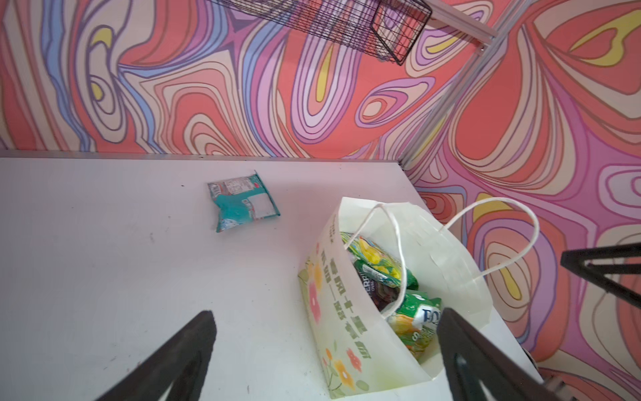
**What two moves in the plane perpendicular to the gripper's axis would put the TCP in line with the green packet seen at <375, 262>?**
right: 0.083 metres; down: 0.152 metres

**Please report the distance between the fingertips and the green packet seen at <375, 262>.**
~0.267 metres

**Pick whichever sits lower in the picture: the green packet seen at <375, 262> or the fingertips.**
the fingertips

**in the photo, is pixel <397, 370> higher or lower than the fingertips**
lower

